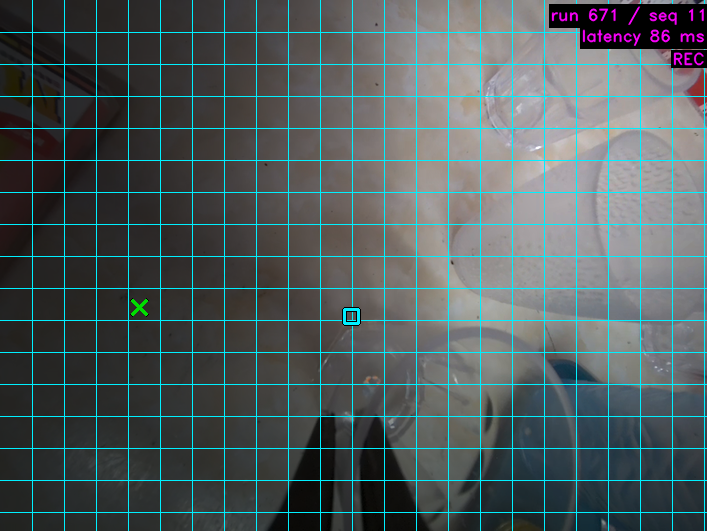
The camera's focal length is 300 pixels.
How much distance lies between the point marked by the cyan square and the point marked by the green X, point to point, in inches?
4.3
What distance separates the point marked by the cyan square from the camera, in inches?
7.1
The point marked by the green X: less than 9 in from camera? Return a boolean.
true
